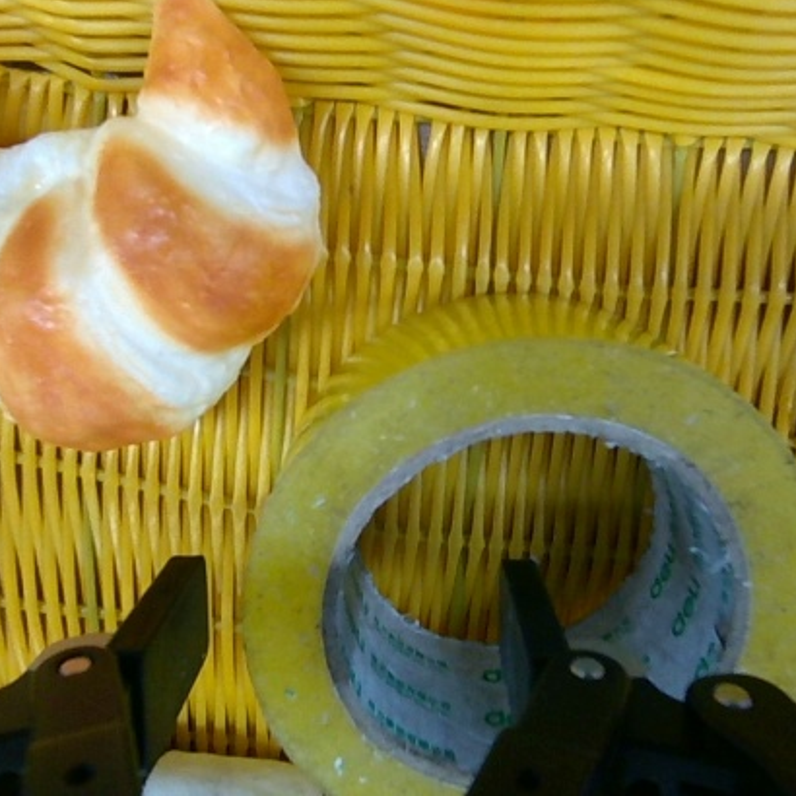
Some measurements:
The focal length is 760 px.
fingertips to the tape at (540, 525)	5.6 centimeters
